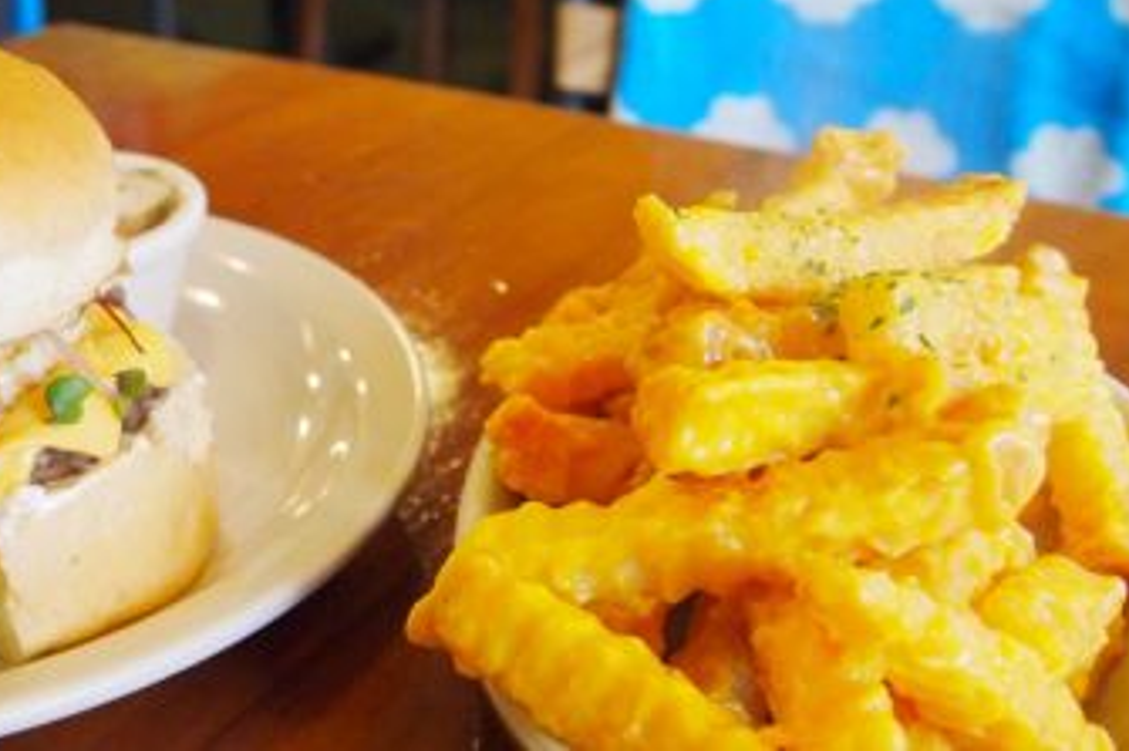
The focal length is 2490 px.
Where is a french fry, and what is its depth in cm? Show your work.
Position in the image: (766, 516)
Opposite edges: (456, 550), (1036, 469)
Span in pixels = √((1036 - 456)² + (550 - 469)²) = 586 px
Real span ≈ 7.9 cm
Depth = focal length × real span / span in pixels = 2490 × 7.9 / 586 = 33.6 cm
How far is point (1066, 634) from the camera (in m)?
0.33
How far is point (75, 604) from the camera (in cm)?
42.2
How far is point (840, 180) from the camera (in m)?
0.41
